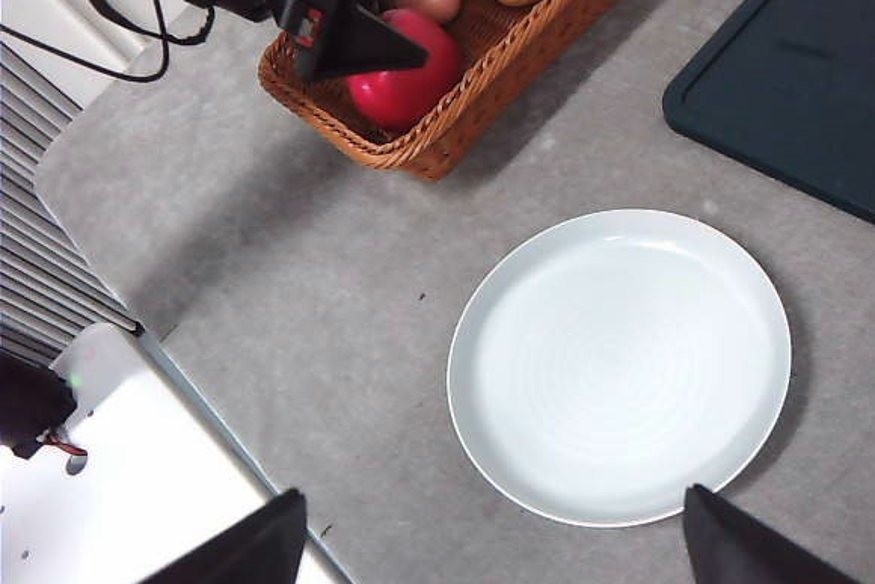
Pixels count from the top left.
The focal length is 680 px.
If I poke the plate at (x=619, y=364) on its right side, will it slide toward the centre of the photo?

yes

Suppose you trimmed away the right half of the picture. Would most of the plate at (x=619, y=364) remain?

no

